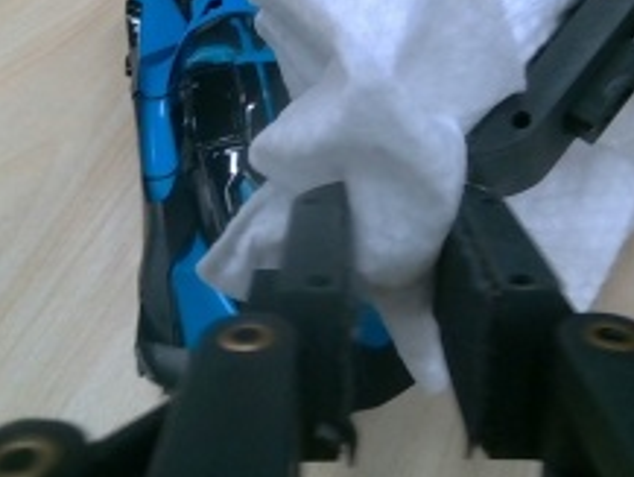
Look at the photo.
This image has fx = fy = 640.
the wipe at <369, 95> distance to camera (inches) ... 3
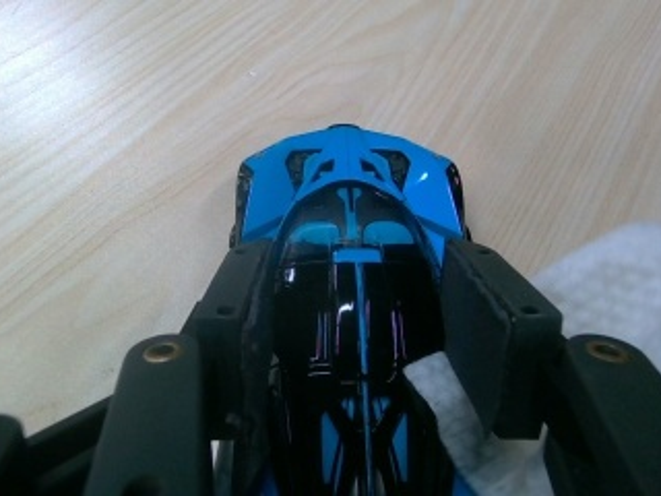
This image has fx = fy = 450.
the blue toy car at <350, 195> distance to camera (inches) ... 5
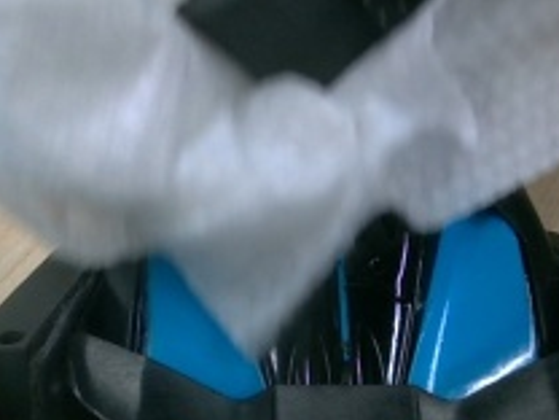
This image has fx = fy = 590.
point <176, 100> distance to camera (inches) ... 3
